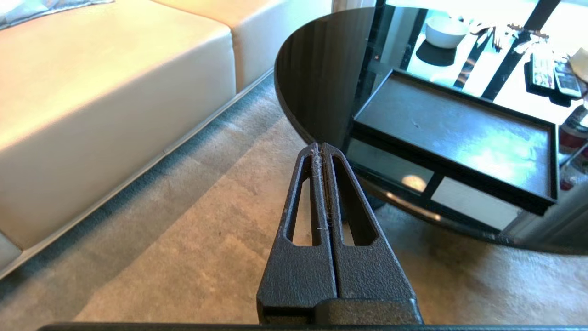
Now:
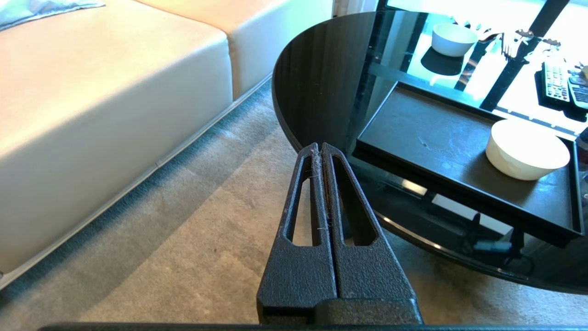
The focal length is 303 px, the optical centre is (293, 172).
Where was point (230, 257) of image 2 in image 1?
[234, 239]
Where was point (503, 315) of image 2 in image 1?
[494, 293]
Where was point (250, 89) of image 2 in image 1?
[252, 83]
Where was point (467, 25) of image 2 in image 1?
[461, 20]
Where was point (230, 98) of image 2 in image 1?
[234, 91]
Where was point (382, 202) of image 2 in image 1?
[376, 174]
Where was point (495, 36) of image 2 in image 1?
[487, 29]
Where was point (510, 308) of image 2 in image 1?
[500, 286]
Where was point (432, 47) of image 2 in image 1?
[426, 39]
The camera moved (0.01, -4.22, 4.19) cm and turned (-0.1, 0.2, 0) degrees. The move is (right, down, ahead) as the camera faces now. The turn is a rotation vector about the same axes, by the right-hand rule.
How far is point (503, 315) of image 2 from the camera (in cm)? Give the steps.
Match in image 1: (494, 293)
Lens distortion: small
Corrected for the turn = (494, 293) rotated by (0.1, -0.2, 0) degrees = (492, 292)
Shift in y = 292 - 315 = -23 px
Pixels from centre = 292 - 172 = 120 px
Depth = (focal length * move down - pixels from centre * move ahead) / shift = (303 * (-4.22) - 120 * 4.19) / (-23) = (-1278.66 - 502.8) / (-23) = -1781.46 / (-23) = 77.5 cm
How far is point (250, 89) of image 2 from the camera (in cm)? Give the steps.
Match in image 1: (252, 83)
Lens distortion: small
Corrected for the turn = (252, 83) rotated by (0.1, -0.2, 0) degrees = (251, 82)
Shift in y = 82 - 89 = -7 px, too small to triangulate
Estimated depth ~ 122.0 cm
